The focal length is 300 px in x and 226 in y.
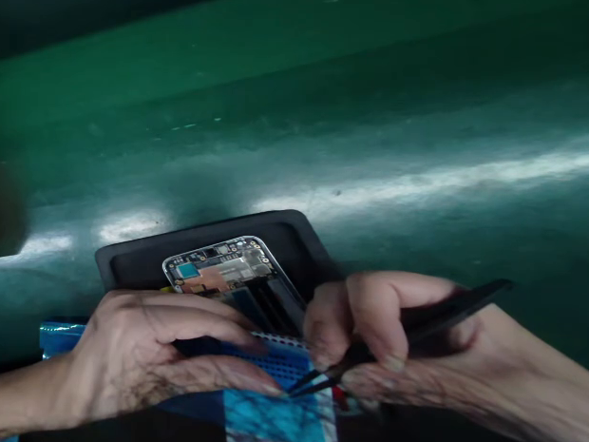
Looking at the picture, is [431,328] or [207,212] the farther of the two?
[207,212]

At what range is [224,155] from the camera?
0.256 m

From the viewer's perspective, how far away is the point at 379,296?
0.187 m

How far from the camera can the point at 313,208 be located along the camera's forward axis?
0.906ft

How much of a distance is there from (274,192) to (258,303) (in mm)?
108

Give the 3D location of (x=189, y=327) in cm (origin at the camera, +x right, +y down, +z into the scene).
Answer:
(-5.0, 7.9, 17.6)

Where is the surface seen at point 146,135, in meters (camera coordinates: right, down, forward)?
(-0.106, -0.094, 0.236)

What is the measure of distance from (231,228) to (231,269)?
3.9 centimetres

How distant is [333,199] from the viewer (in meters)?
0.280

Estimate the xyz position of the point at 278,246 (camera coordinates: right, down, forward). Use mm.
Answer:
(-9, 25, 253)

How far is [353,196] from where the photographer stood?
0.284m

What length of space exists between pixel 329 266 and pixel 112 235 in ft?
0.508

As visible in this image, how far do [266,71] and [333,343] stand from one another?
0.826ft

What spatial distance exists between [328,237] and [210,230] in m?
0.086

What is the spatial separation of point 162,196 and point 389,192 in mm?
161

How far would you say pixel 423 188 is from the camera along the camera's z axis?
29.8 centimetres

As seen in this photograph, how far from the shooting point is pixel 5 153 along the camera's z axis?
19.5cm

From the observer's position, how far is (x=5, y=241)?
0.200 metres

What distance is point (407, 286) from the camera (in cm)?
19.5
